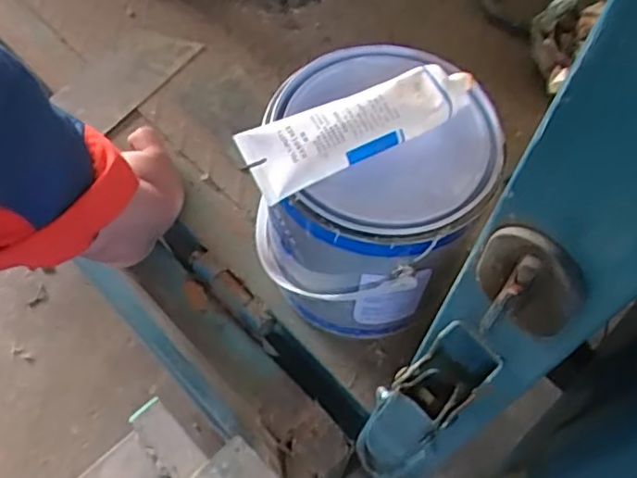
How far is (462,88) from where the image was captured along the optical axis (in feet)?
1.30

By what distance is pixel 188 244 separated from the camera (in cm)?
55.2

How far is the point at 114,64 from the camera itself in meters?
0.65

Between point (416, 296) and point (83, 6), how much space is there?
515mm

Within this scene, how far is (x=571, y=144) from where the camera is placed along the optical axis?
0.18 m

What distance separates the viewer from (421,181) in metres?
0.38

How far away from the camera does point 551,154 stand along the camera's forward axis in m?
0.18

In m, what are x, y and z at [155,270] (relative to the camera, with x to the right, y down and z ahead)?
(-0.142, 0.028, 0.546)

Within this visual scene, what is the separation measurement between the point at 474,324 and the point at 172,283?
33.5 centimetres

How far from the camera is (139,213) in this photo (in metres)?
0.47

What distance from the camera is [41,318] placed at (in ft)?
4.30

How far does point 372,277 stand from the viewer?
1.334ft

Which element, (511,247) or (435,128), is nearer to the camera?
(511,247)

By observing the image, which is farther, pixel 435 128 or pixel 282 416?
pixel 282 416

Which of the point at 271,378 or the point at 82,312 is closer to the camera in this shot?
the point at 271,378

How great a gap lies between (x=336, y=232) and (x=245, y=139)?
81 millimetres

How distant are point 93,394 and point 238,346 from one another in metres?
0.82

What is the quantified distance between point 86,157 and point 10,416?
38.26 inches

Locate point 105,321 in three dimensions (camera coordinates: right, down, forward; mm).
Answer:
(-439, 171, 1292)

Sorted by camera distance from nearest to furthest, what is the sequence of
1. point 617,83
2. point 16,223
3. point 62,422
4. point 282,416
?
point 617,83, point 16,223, point 282,416, point 62,422

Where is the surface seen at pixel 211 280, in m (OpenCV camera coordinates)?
(-0.091, 0.035, 0.533)

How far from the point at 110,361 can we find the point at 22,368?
0.17 m

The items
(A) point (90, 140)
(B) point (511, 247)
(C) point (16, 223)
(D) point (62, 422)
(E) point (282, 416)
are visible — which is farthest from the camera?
(D) point (62, 422)
